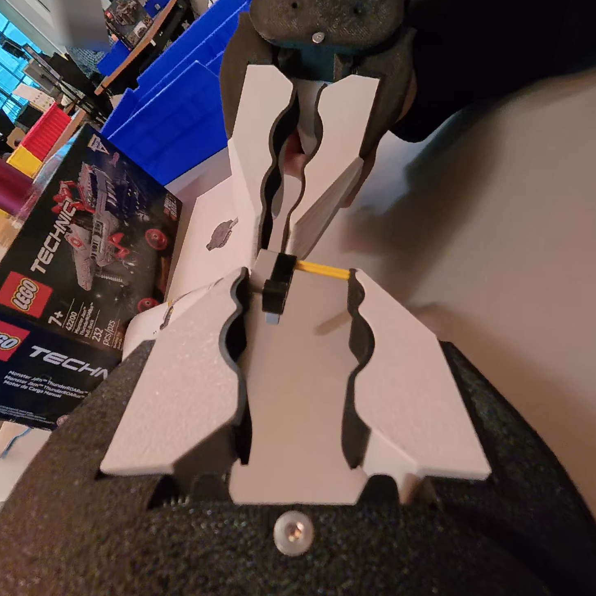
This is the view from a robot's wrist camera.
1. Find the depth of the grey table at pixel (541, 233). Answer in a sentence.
Relative to the camera, the grey table at pixel (541, 233) sits at a depth of 18 cm.
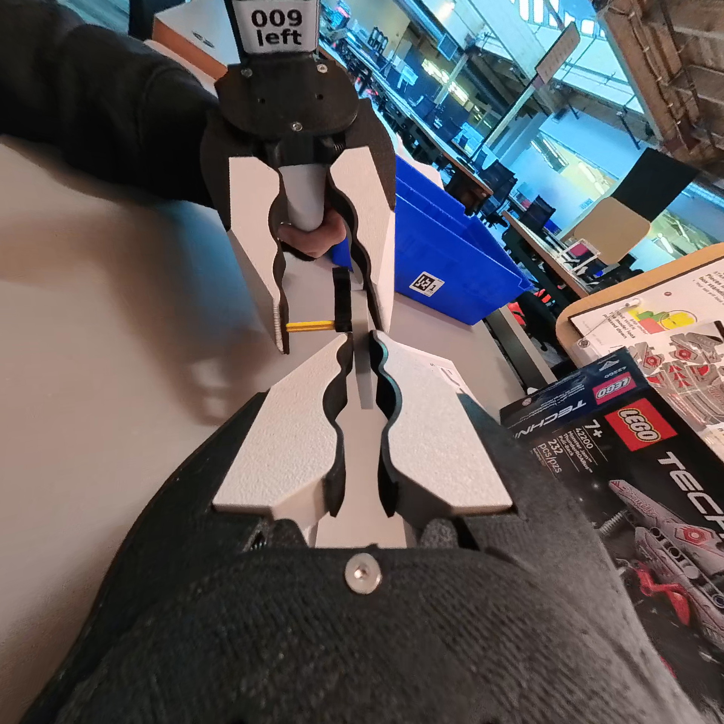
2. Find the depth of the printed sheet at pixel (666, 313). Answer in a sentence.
Relative to the camera, the printed sheet at pixel (666, 313) sits at a depth of 36 cm.
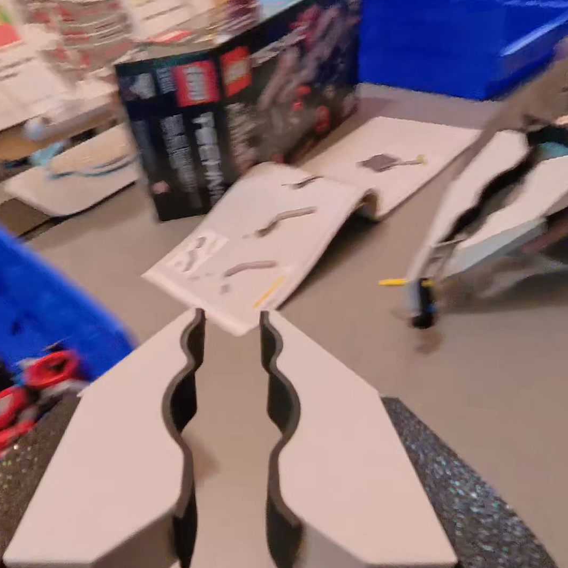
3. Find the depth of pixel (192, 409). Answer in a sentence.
Relative to the camera, pixel (192, 409) sits at a depth of 10 cm.
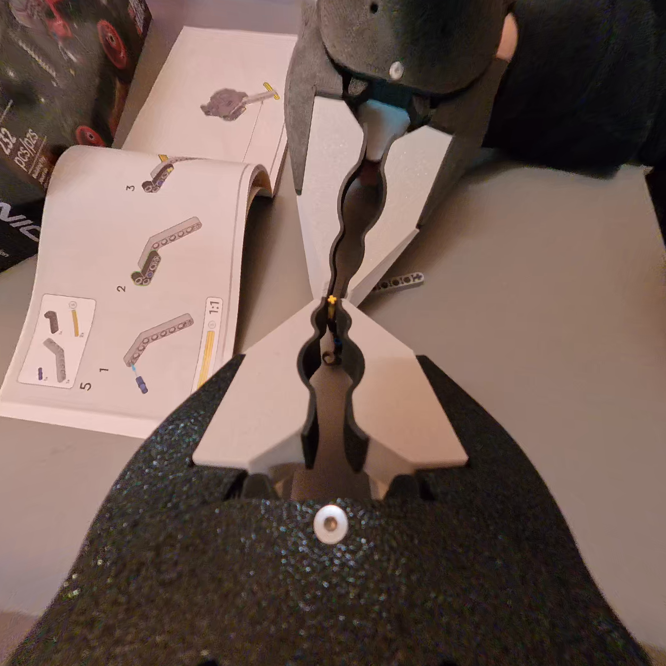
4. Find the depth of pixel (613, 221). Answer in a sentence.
Relative to the camera, pixel (613, 221) sits at a depth of 21 cm.
